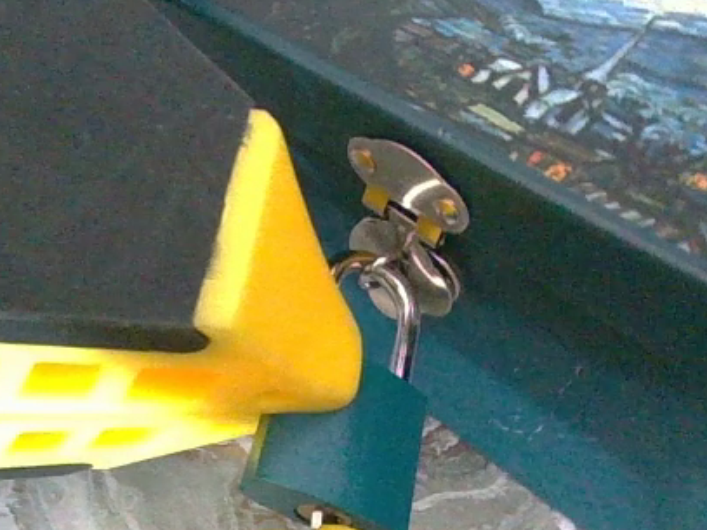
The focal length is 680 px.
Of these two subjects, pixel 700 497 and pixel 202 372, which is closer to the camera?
pixel 202 372

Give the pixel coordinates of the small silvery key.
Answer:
[308,525]

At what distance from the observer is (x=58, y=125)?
0.220ft

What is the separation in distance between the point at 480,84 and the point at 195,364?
0.06 meters

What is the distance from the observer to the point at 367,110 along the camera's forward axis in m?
0.10

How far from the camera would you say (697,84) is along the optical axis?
10.1 cm

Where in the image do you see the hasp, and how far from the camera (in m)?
(409,195), 0.105 m

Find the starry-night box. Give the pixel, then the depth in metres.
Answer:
(641, 105), 0.098 metres

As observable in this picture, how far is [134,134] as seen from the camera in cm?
7.2

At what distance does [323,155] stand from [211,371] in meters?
0.05

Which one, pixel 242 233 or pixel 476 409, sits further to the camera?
pixel 476 409

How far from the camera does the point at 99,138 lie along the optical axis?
0.07 meters

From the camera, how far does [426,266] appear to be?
11.3cm

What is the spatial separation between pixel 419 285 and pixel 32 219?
2.74 inches

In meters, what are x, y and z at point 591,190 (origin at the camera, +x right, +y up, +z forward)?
(0.029, 0.009, 0.087)

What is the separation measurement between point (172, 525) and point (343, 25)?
0.327ft

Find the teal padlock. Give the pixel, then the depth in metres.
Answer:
[337, 449], 0.093 metres

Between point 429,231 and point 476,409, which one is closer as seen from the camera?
point 429,231

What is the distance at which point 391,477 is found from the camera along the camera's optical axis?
0.314 feet

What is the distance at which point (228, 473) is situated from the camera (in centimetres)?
13.9

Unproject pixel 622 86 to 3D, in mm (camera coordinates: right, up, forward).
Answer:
(38, 25, 101)
